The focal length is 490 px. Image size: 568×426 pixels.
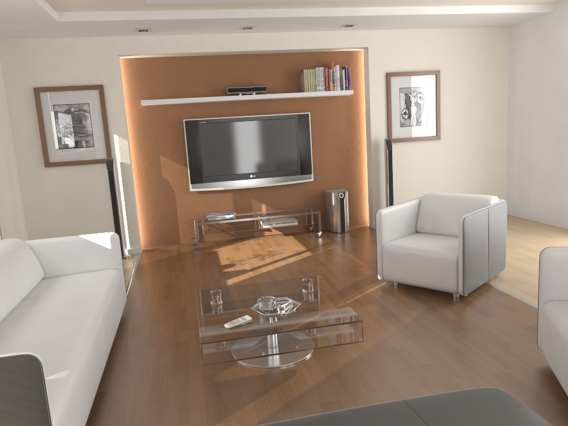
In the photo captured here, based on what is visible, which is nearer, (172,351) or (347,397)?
(347,397)

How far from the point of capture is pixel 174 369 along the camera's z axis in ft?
9.62

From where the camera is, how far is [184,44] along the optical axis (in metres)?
5.70

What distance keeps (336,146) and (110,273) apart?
371 cm

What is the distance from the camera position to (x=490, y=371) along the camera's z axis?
2.69 metres

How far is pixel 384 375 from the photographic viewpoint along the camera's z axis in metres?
2.71

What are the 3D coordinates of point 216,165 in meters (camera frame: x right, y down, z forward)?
(-0.84, -0.60, 6.14)

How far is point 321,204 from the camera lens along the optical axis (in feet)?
21.6

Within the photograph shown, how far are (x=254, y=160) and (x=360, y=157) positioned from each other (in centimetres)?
145

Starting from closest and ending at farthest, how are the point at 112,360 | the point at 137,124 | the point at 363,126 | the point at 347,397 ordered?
1. the point at 347,397
2. the point at 112,360
3. the point at 137,124
4. the point at 363,126

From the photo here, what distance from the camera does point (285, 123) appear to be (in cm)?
624

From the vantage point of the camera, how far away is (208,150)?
6094mm

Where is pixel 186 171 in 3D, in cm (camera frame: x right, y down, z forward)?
(-122, -52, 617)

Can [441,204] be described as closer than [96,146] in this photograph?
Yes

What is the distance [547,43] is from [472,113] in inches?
45.9

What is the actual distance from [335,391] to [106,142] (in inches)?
167

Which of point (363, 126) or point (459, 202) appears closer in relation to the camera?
point (459, 202)

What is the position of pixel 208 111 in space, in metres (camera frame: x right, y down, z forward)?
(-0.93, -1.26, 6.11)

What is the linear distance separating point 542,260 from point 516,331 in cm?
72

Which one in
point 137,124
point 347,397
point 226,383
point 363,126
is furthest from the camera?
point 363,126

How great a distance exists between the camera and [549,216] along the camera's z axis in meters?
6.07

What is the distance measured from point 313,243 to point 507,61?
3.60 m

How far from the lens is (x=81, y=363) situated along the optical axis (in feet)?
7.55
